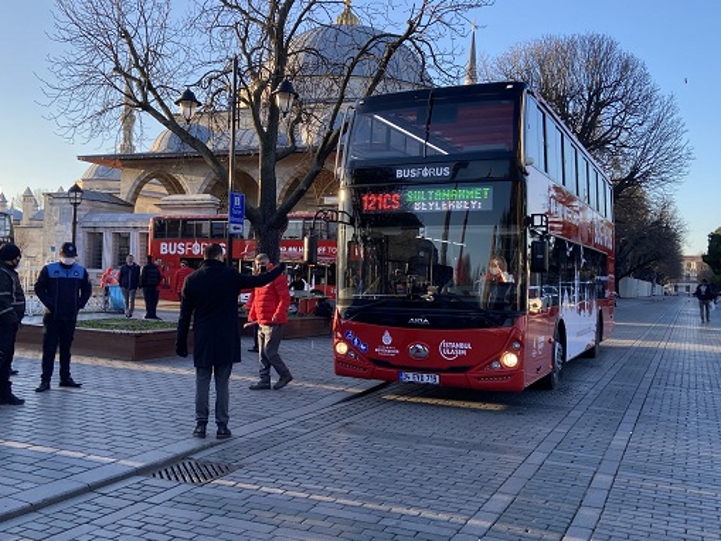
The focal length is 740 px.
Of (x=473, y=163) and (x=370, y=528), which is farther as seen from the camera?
(x=473, y=163)

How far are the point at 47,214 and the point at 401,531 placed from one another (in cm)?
4564

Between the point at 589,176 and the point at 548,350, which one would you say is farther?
the point at 589,176

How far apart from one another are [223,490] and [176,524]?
0.79 metres

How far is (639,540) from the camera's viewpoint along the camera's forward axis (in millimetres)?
4749

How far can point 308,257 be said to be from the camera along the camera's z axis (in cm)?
900

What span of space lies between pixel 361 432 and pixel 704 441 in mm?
3605

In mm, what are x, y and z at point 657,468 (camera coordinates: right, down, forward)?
(2637, 1755, 6684)

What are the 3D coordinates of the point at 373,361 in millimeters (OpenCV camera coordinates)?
(154, 1128, 9111)

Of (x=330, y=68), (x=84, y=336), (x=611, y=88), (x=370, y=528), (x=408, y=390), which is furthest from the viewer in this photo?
(x=611, y=88)

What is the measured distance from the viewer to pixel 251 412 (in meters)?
8.40

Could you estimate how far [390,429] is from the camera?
309 inches

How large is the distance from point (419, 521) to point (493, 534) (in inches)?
19.0

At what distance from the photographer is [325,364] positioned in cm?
1297

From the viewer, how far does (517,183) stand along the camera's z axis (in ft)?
28.5

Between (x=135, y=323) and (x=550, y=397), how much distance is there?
8011 mm

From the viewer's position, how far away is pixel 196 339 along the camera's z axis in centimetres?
699

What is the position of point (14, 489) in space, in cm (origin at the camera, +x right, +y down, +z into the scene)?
(-244, 154, 507)

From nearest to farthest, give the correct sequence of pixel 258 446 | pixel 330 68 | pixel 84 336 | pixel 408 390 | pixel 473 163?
pixel 258 446 < pixel 473 163 < pixel 408 390 < pixel 84 336 < pixel 330 68

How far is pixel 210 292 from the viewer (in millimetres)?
6916

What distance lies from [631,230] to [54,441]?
4663 cm

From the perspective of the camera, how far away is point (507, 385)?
8.68 metres

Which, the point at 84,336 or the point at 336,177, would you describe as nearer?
the point at 336,177
